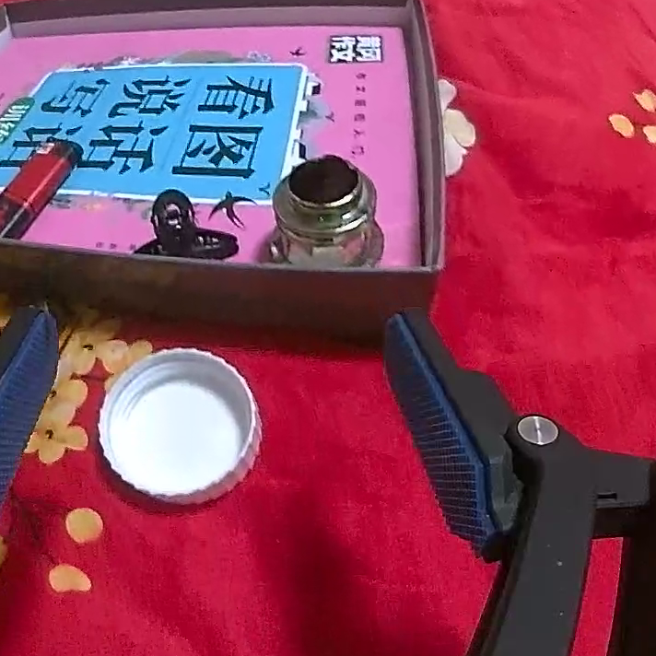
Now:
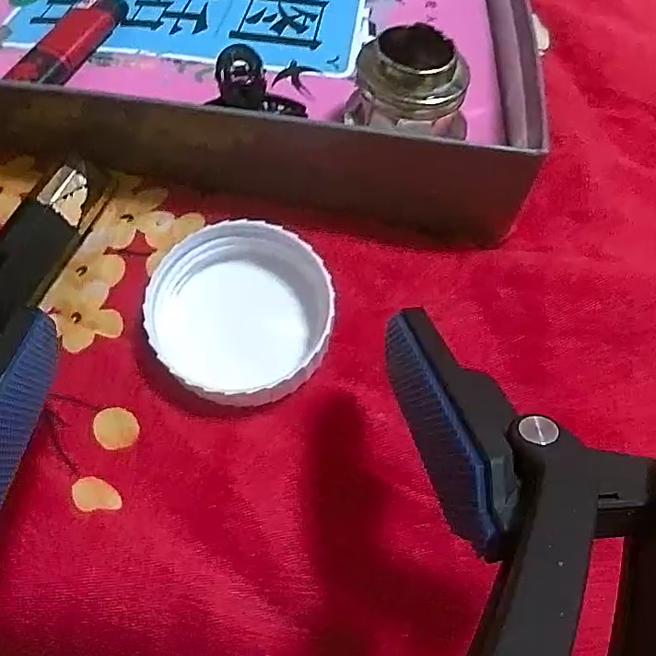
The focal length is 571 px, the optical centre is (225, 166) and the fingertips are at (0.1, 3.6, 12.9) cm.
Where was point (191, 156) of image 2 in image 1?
[138, 291]
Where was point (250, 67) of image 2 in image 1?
[181, 211]
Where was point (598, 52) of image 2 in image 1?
[525, 140]
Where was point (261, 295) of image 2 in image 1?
[201, 409]
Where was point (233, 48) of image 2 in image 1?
[167, 194]
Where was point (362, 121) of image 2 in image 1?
[282, 251]
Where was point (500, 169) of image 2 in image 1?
[402, 288]
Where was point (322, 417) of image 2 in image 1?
[255, 511]
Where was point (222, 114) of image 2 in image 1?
[156, 261]
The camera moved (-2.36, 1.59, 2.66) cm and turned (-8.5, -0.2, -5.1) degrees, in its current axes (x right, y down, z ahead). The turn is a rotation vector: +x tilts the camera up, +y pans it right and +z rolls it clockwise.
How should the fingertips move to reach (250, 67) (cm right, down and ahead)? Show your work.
Match in image 1: (181, 211)
Lens distortion: small
With the camera's turn undone = (181, 211) rotated by (8.5, 0.2, 5.1) degrees = (183, 122)
Disparity in x = 183 − 250 = -67 px
Pixels from centre = 183 − 225 = -42 px
Depth = (focal length × move right − pixels from centre × move ahead) ÷ disparity = (571 × (-2.36) − (-42) × 2.66) ÷ (-67) = (-1347.56 − (-111.72)) ÷ (-67) = -1235.84 ÷ (-67) = 18.4 cm
Right of the camera = (x − centre x) × depth ÷ focal length = (250 − 225) × 18.4 ÷ 571 = 0.8 cm
Down from the camera = (y − centre y) × depth ÷ focal length = (67 − 166) × 18.4 ÷ 571 = -3.2 cm
From the fingertips = (right, down, depth) − fingertips = (0.8, -3.2, 18.4) − (0.1, 3.6, 12.9) = (0.7, -6.8, 5.5) cm
Would closing now pinch that exact spot? no
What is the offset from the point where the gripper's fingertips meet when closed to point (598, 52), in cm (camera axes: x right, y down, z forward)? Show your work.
Match in image 1: (525, 140)
Lens distortion: too large to triangulate
Depth by eye ≈ 21.6 cm
Right of the camera ≈ 17.0 cm
Down from the camera ≈ -5.2 cm
From the fingertips = (right, down, depth) − fingertips = (17.0, -5.2, 21.6) − (0.1, 3.6, 12.9) = (16.9, -8.8, 8.7) cm
Would closing now pinch that exact spot? no
